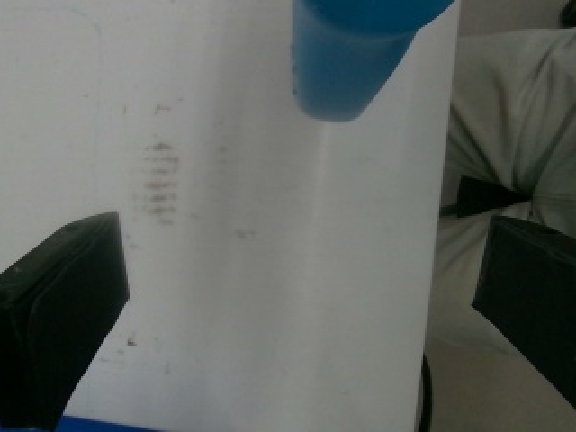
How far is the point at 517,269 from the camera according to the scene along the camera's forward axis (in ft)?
0.28

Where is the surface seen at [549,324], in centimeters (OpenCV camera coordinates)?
(5.0, 2.1, 7.8)

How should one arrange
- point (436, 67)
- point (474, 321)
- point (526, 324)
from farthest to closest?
point (474, 321) → point (436, 67) → point (526, 324)

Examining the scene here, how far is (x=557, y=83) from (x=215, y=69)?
34.3cm

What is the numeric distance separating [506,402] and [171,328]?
0.94 m

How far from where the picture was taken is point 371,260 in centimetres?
33.4

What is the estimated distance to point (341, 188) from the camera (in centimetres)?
33.2

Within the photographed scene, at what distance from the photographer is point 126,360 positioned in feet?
1.14

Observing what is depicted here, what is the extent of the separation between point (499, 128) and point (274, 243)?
292mm

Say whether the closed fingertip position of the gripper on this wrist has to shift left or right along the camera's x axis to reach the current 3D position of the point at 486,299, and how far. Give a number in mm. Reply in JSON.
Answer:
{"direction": "right", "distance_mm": 45}

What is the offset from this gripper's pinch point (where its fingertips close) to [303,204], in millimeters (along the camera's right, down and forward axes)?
(11, -17, 220)

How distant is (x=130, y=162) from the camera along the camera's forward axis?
338mm

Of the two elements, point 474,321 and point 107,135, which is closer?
point 107,135

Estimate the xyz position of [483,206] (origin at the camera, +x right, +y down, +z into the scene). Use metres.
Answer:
(0.263, -0.013, 0.546)

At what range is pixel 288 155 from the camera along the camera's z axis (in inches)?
13.08

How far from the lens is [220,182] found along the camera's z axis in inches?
13.22

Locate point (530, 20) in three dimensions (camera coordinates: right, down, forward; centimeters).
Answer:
(53.9, -43.7, 90.8)

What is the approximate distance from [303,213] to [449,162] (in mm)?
257

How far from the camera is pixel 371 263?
0.33 m

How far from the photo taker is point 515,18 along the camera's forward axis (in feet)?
2.98

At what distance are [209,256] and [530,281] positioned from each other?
0.28 metres

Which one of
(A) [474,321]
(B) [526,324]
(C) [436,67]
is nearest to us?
(B) [526,324]

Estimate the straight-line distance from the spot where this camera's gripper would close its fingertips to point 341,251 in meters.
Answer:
0.23

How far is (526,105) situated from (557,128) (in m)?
0.04

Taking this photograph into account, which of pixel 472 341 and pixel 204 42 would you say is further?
pixel 472 341

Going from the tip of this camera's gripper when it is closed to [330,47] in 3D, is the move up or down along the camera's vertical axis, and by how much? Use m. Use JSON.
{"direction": "up", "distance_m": 0.051}
